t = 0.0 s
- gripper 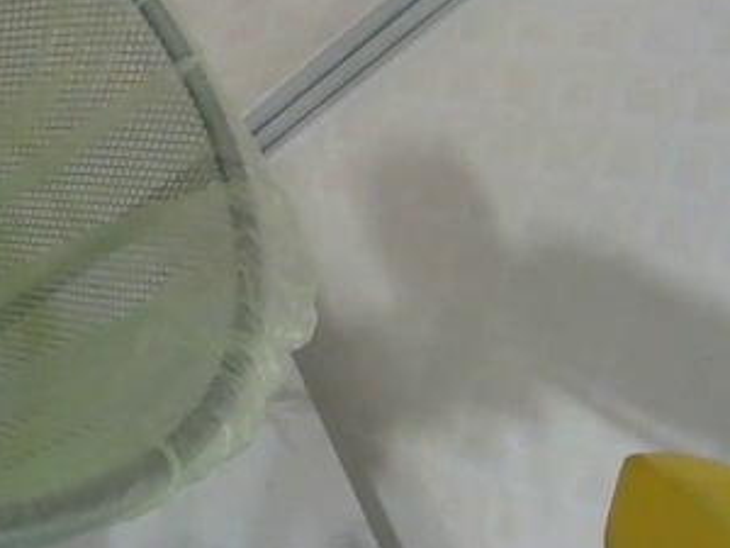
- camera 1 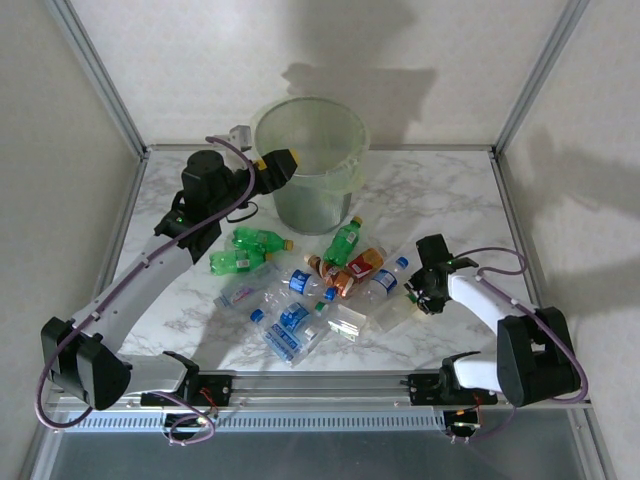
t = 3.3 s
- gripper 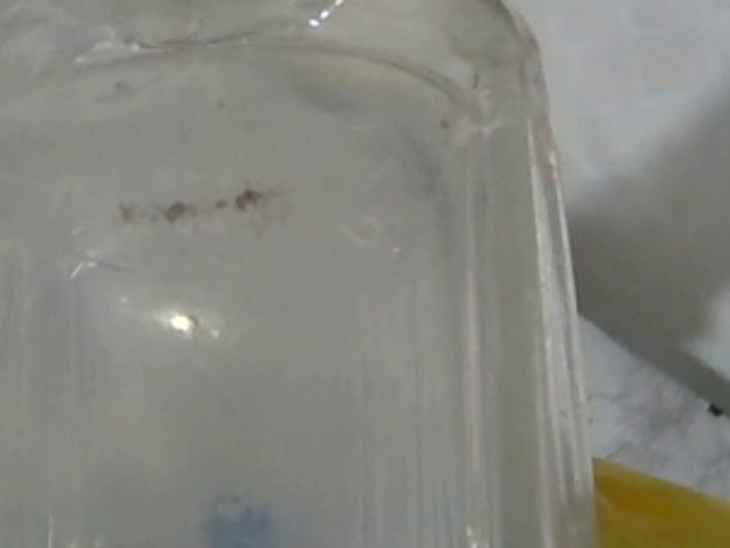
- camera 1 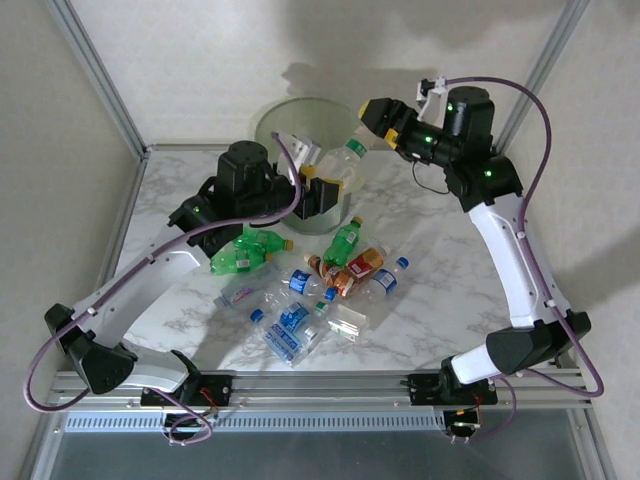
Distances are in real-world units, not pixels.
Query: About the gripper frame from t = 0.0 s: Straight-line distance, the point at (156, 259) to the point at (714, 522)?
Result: Approx. 25.3 centimeters
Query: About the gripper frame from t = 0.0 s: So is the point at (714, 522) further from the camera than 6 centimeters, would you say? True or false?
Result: True
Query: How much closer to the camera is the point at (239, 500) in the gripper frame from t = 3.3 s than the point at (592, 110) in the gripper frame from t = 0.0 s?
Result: 70.7 centimeters
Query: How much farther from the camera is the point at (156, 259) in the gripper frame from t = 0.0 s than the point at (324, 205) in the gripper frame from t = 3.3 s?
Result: 24.0 centimeters
